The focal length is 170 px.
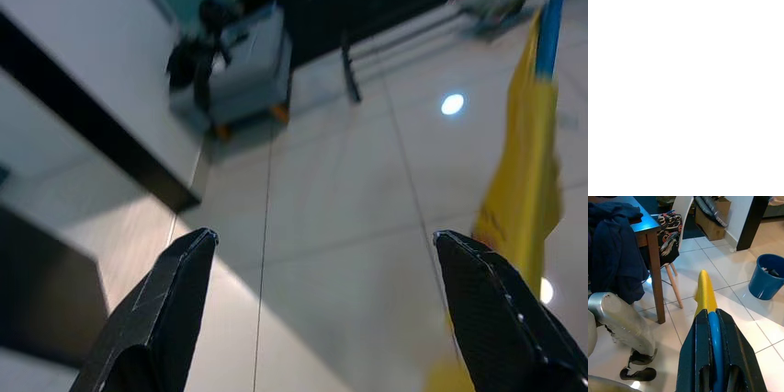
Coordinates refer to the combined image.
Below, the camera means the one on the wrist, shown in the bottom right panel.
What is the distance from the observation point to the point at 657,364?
3.184 feet

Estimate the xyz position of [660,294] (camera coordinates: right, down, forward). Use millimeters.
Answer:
(-141, 1, 931)

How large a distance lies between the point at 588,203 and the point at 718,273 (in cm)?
108.3

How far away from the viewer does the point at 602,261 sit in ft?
1.85

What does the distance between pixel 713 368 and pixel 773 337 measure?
47.69 inches

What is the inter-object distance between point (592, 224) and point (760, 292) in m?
1.15

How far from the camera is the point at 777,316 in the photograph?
1201 millimetres

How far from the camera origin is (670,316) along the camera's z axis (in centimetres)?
116.8

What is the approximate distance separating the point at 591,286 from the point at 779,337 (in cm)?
113.6

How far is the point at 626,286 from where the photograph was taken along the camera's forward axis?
67.7 centimetres

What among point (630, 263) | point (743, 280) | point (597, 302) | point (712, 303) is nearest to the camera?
point (712, 303)

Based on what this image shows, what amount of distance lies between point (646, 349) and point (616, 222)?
46.6 centimetres

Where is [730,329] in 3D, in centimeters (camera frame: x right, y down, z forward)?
(2.2, 1.7, 8.1)

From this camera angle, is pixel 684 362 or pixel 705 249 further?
pixel 705 249

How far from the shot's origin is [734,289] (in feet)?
4.43

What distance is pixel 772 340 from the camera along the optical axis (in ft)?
3.55

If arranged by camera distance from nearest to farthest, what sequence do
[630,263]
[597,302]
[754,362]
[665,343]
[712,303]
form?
[754,362] → [712,303] → [597,302] → [630,263] → [665,343]

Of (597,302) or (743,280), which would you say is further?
(743,280)

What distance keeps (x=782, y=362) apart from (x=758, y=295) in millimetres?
509

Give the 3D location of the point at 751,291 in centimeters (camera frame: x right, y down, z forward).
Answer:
(53.8, -2.2, 132.0)

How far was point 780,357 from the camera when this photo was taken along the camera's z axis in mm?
1005

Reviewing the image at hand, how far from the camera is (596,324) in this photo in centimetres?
44.8

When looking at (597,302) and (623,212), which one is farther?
(623,212)
